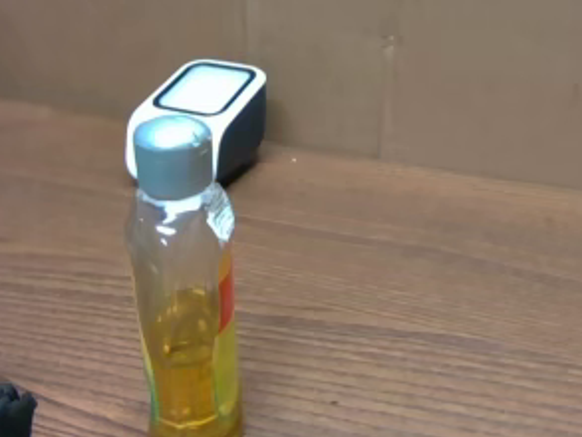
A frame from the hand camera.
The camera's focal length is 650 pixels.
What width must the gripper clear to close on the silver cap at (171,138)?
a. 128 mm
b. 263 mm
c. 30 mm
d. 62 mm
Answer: c
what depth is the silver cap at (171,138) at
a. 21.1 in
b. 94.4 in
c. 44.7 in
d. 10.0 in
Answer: d
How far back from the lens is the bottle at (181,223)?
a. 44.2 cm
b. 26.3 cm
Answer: b
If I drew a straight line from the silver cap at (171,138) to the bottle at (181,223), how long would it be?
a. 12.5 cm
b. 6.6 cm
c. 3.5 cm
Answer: c
